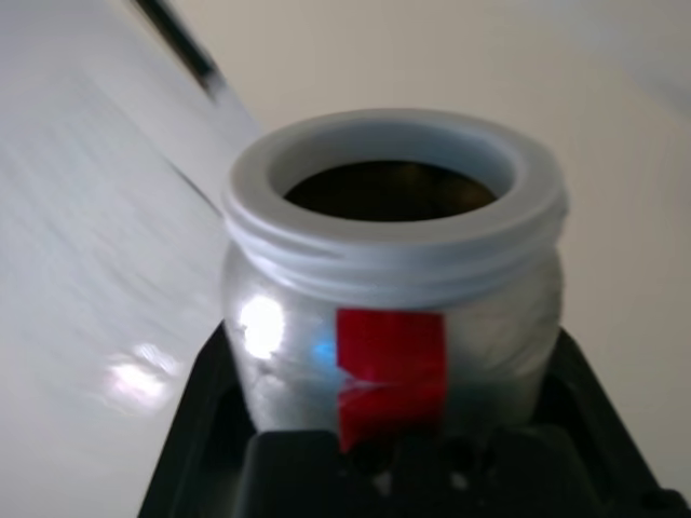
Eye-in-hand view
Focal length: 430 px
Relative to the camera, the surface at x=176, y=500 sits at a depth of 6.3 centimetres.
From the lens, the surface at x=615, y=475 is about 6.5 centimetres away.
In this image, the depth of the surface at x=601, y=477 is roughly 6.7 centimetres.
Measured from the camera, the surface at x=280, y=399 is 7.3 centimetres away.
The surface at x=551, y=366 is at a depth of 8.0 centimetres.
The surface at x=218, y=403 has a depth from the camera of 7.8 centimetres.
